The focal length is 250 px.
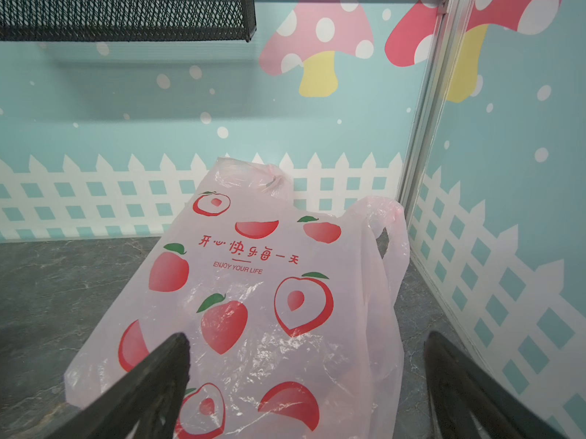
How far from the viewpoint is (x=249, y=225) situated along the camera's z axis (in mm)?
358

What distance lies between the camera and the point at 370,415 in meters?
0.221

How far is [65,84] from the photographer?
43.3 cm

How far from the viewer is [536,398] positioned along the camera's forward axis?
29.1 centimetres

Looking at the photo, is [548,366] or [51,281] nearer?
[548,366]

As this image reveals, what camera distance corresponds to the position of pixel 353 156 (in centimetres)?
51.6

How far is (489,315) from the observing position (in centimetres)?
35.4

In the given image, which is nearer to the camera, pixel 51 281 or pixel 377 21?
pixel 377 21

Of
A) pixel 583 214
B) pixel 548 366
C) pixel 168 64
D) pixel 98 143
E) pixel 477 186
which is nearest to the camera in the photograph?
pixel 583 214

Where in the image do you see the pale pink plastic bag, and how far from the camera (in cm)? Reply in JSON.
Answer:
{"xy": [265, 289], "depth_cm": 29.1}

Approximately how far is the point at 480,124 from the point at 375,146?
0.626 feet

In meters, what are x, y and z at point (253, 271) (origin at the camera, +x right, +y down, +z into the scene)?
(-0.047, 0.058, 0.305)

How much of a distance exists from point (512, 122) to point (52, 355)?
2.185 feet

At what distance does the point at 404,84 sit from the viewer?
0.446 m

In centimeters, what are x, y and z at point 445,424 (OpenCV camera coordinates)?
(4.9, 6.1, 7.8)

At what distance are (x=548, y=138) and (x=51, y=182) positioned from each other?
0.812 meters

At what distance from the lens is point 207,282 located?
12.35 inches

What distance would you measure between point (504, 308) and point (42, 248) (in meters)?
0.810
